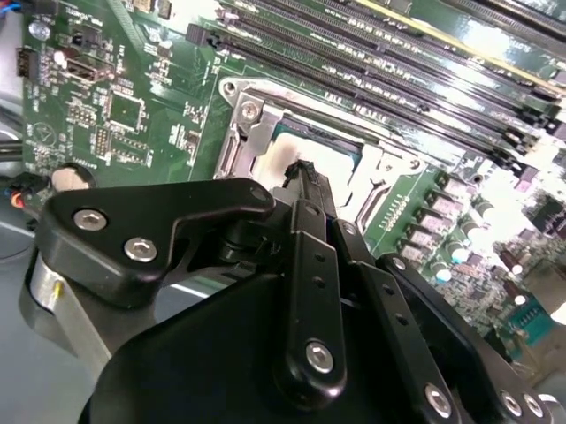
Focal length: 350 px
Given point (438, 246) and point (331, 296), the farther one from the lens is point (438, 246).
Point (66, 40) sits sixteen centimetres from the camera.
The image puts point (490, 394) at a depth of eight centimetres.
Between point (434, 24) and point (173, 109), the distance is twelve centimetres.
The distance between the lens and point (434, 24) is fourteen centimetres.
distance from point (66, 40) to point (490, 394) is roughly twenty centimetres
